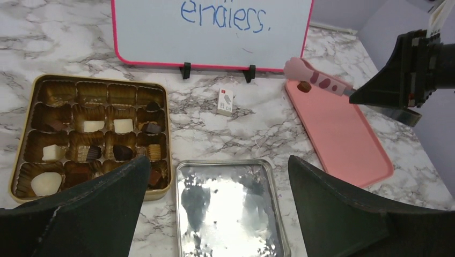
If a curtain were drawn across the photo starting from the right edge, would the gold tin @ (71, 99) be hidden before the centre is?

no

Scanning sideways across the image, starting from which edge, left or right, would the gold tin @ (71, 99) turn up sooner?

left

